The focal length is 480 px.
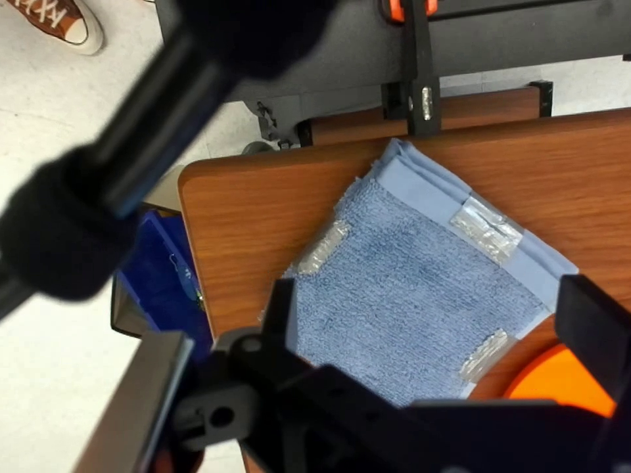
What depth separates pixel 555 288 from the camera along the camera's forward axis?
318mm

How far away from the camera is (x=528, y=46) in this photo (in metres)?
0.306

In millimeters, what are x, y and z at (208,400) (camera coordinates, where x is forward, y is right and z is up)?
(110, -24, -37)

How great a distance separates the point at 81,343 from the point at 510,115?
1119mm

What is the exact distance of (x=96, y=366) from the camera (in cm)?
125.1

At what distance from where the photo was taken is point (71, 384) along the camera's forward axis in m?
1.272

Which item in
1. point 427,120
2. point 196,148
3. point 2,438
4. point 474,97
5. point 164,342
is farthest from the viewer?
point 2,438

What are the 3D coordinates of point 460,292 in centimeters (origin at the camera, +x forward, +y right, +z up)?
(32.1, 9.8, -3.8)

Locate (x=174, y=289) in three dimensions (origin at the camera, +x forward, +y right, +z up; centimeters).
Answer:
(90.3, -25.8, -9.7)

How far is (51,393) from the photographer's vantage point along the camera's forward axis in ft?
4.210

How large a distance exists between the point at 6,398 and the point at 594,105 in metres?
1.584

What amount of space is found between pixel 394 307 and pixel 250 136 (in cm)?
78.0

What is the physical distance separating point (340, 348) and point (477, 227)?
4.92 inches

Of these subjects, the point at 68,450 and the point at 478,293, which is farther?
the point at 68,450

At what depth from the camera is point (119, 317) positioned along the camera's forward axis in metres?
0.896

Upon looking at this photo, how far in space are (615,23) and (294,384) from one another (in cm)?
33.0

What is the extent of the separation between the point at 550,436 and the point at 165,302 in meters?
0.860

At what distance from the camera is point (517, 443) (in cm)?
8.4

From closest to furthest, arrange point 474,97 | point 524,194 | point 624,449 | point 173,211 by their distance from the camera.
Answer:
point 624,449, point 524,194, point 173,211, point 474,97

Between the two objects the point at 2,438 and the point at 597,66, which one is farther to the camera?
the point at 2,438

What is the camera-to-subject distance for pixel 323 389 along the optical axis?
0.301 feet

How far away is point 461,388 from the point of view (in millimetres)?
348

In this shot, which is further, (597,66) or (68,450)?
(68,450)
